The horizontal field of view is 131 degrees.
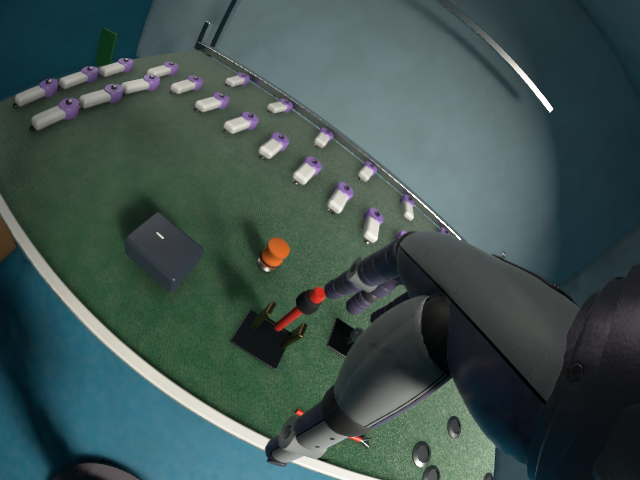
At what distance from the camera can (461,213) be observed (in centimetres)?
224.6

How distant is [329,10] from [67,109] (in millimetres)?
1918

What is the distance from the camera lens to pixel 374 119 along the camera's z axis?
2040 millimetres

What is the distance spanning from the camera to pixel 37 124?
0.431 m

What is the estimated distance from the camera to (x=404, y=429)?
1.896 feet

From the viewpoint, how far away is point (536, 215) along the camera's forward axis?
1.979 m

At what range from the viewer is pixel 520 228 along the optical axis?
2106 mm

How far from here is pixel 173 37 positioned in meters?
2.001

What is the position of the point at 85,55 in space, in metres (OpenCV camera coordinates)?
(-2.246, -1.767, 1.573)

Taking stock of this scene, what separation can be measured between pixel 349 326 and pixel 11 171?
96.2 cm

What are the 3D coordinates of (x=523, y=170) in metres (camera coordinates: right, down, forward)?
(1.674, -0.572, 1.826)

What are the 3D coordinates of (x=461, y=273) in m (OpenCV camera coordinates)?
(0.042, 0.010, 0.076)

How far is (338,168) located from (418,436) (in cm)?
103.7

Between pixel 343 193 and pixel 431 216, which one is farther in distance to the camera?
pixel 431 216

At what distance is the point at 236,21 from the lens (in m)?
1.811

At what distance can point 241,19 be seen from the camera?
1.793 metres

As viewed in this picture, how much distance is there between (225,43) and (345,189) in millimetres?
2045

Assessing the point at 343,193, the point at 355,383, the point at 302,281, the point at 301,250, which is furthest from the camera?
the point at 343,193

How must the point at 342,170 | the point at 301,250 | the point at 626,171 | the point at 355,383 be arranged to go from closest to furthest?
the point at 355,383 < the point at 301,250 < the point at 342,170 < the point at 626,171

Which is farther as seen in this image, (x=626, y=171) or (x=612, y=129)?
(x=626, y=171)

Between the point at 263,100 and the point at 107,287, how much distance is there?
1.103m

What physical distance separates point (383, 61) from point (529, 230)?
1947 mm
